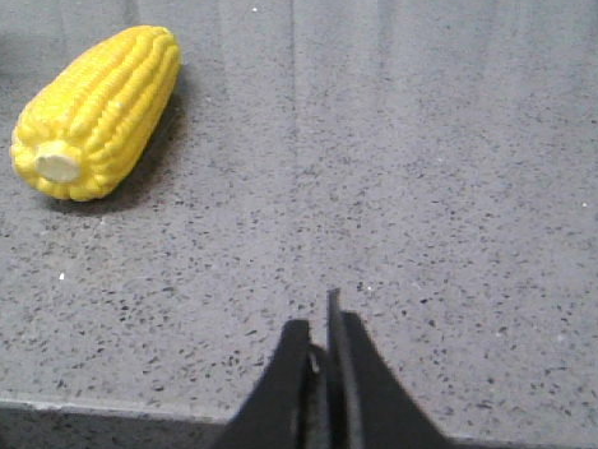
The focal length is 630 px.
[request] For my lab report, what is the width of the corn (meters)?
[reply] 0.06 metres.
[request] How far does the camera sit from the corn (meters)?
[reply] 0.26 metres.
